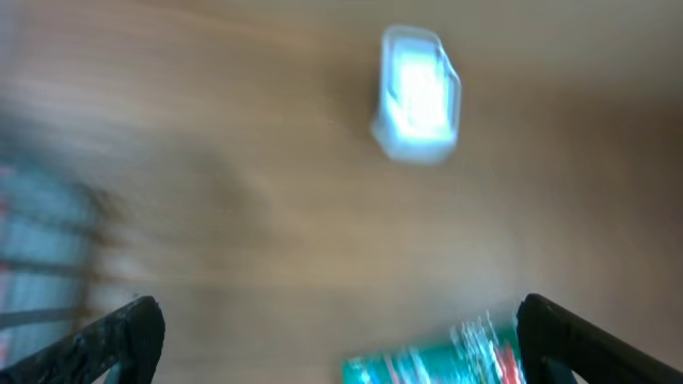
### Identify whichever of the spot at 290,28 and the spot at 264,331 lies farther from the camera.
spot at 290,28

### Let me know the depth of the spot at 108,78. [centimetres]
41.5

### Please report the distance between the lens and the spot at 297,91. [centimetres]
47.8

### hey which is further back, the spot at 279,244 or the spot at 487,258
spot at 487,258

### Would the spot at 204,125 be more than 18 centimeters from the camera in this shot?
yes

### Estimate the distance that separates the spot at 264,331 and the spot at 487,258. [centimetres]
31.3

